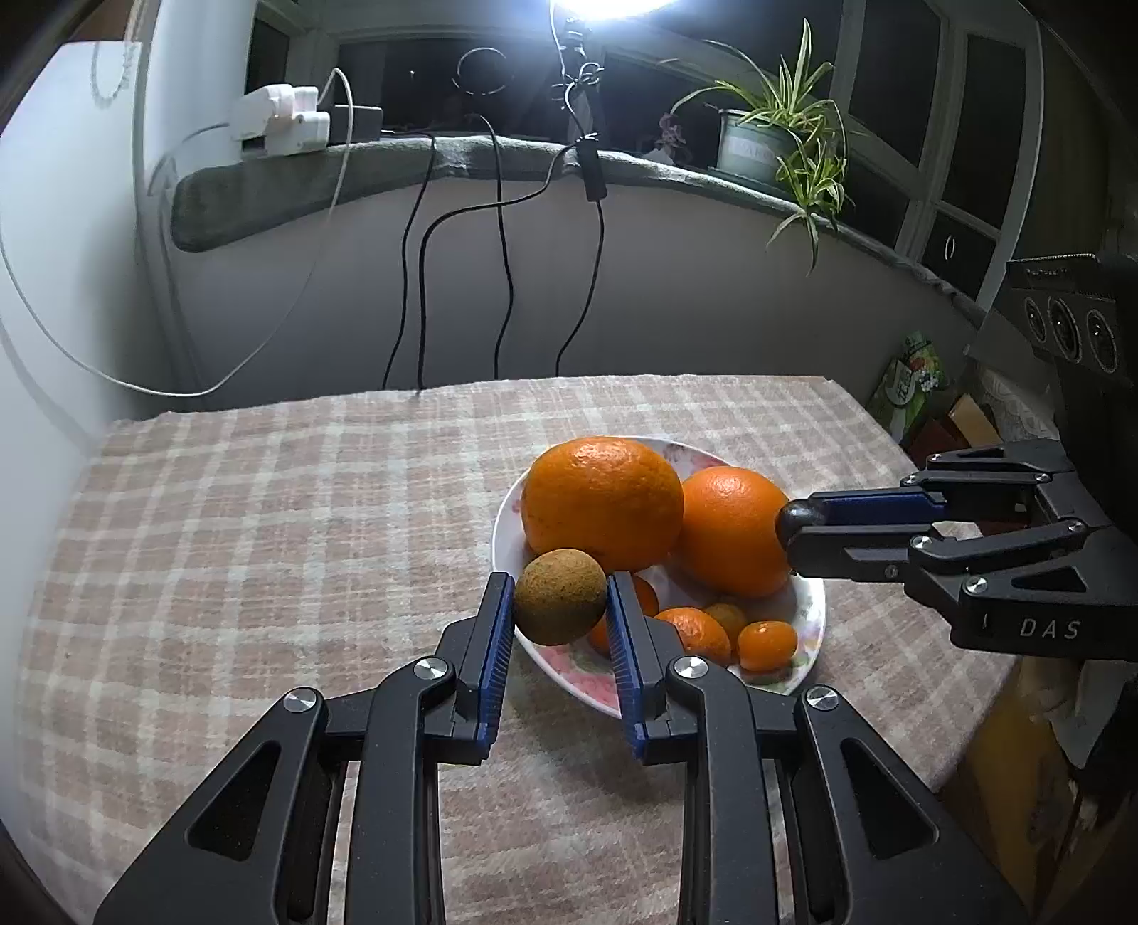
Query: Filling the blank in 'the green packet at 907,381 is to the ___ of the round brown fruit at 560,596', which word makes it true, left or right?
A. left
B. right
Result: B.
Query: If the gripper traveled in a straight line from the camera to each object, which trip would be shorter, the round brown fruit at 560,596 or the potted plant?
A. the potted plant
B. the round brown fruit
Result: B.
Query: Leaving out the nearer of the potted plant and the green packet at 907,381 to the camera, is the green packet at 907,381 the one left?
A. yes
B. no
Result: A.
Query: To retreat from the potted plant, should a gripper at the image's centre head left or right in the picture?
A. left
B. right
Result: A.
